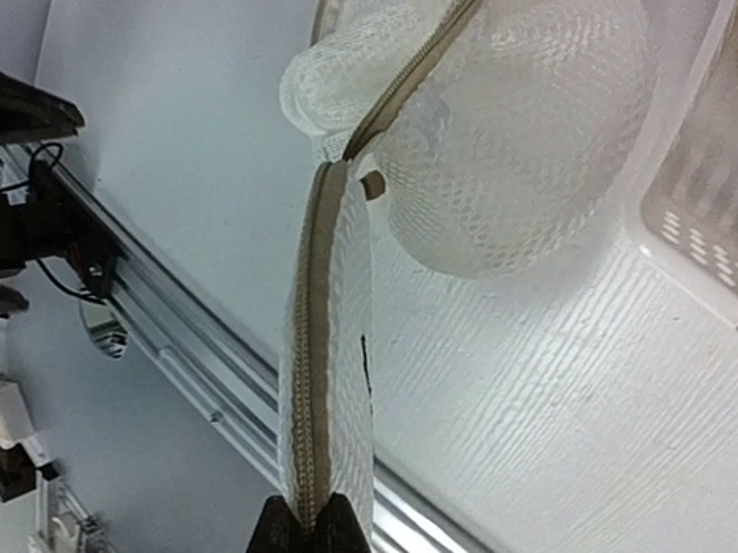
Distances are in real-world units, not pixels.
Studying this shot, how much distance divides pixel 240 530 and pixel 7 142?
0.425m

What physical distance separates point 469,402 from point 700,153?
0.667ft

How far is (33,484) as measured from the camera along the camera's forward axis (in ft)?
4.082

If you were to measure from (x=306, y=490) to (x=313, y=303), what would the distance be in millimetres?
33

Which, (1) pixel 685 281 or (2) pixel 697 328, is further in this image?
(2) pixel 697 328

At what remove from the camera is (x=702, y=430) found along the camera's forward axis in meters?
0.263

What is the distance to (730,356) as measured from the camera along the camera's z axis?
24.8 cm

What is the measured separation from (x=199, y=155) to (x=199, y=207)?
0.043 m

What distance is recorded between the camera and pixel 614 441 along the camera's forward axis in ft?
0.962

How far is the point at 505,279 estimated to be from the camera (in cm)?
30.9

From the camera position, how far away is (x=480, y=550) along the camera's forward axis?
35.5 cm

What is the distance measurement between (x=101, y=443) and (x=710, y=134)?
2.287 feet

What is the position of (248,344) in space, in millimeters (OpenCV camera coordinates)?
(-98, 56, 435)

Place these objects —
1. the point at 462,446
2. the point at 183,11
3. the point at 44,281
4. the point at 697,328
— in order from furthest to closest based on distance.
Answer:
the point at 44,281
the point at 183,11
the point at 462,446
the point at 697,328

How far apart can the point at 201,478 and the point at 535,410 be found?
0.349 metres

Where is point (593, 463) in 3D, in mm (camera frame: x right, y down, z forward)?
(140, 115, 303)

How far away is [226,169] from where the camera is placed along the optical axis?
1.326 ft

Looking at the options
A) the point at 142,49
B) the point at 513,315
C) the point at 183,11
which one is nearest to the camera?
the point at 513,315

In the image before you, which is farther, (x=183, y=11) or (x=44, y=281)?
(x=44, y=281)

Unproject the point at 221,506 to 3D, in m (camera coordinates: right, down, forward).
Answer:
(-0.142, 0.233, 0.496)

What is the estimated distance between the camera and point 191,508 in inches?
20.76

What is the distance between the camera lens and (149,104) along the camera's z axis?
437mm
